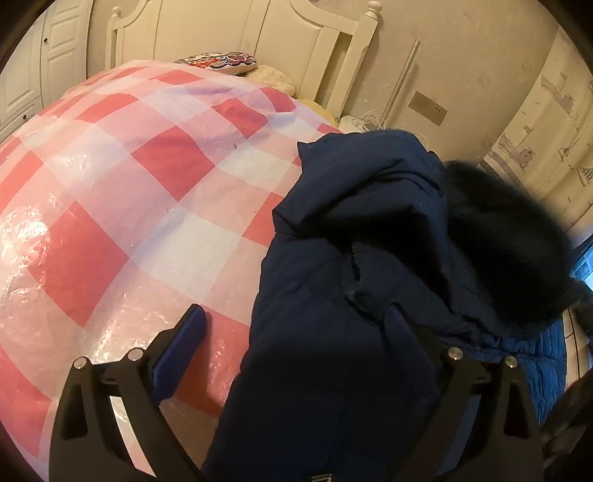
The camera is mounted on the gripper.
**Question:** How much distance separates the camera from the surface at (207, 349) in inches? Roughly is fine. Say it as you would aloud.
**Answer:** four inches

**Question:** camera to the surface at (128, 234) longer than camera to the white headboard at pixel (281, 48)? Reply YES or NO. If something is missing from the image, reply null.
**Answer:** NO

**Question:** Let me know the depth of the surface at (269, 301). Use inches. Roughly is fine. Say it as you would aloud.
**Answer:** five inches

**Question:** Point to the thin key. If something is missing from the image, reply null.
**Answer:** null

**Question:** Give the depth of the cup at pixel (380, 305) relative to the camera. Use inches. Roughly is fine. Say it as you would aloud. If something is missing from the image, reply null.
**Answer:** null

